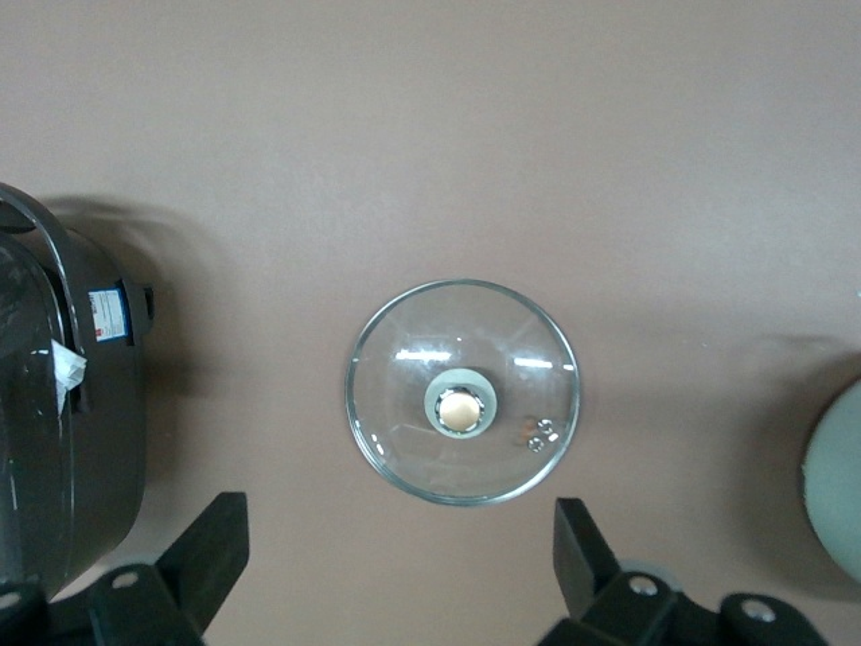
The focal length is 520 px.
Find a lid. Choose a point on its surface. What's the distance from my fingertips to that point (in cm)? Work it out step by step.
Where the fingertips would meet: at (402, 526), depth ≈ 16.4 cm
Lid: at (464, 377), depth ≈ 50.5 cm
Ahead = object depth - fingertip depth = 50.5 - 16.4 = 34.1 cm
Right of the fingertips ≈ 3.9 cm
Down from the fingertips ≈ -1.5 cm
Total distance = √(ahead² + right² + down²) = √(34.1² + 3.9² + (-1.5)²) = 34.4 cm
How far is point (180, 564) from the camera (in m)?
0.114
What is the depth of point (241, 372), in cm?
56.0
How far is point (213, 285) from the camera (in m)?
0.551
